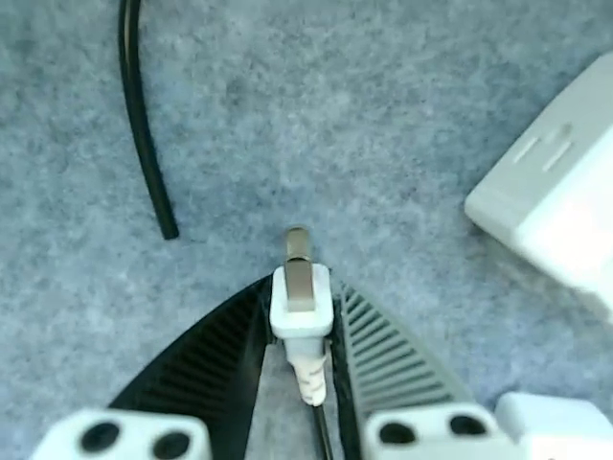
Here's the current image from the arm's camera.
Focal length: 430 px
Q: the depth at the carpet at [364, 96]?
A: 4.0 in
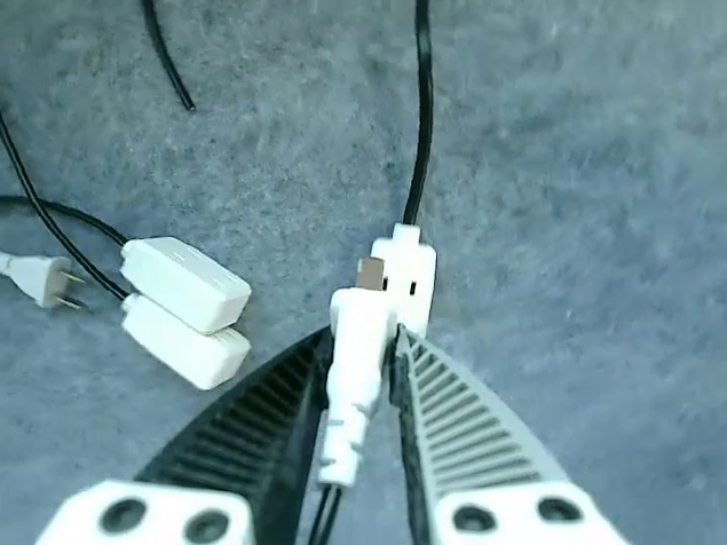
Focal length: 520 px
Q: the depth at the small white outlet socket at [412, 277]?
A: 8.4 in
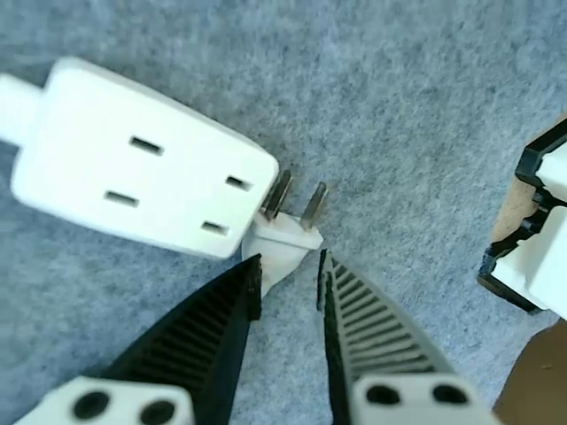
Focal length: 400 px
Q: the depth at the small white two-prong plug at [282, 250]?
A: 4.9 in
